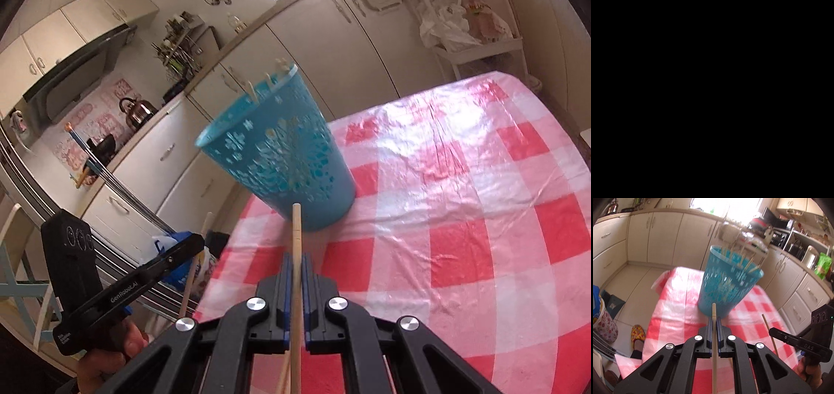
Q1. What distance separates the patterned slipper near (637, 335) from the camera (centimetres)? A rough figure will do. Number only.
A1. 37

Q2. What is the distance between the camera and the blue perforated basket near (728, 282) (centimetres)? A rough figure will do. Number only.
A2. 16

Q3. From the camera, how far is the red-and-white checked tablecloth near (674, 315) (centimetres)? A rough figure will do. Number only.
A3. 21

Q4. Tell me how far it is between the red-and-white checked tablecloth near (674, 315) and the patterned slipper near (637, 335). (in centimetres) A rough figure will do. Number only.
A4. 42

Q5. What distance separates the spot at (655, 325) from the camera (centimetres)? A rough figure will do. Number only.
A5. 17

Q6. the depth at the spot at (679, 290) (centimetres)? A rough figure will do. Number only.
A6. 28

